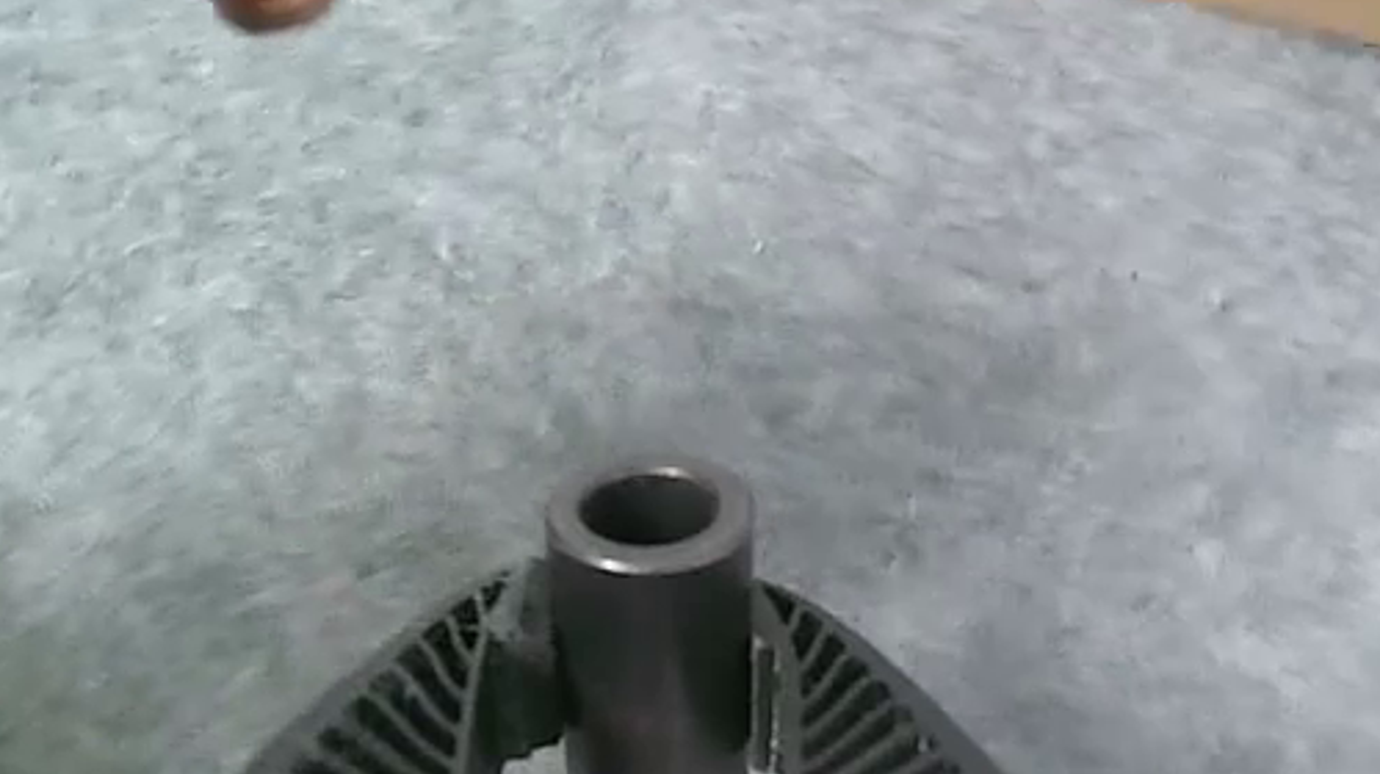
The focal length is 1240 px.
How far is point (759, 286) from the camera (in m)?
0.267
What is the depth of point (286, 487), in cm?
24.5
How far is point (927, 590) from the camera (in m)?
0.237
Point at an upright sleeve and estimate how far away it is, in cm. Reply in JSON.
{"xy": [651, 692], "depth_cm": 12.1}
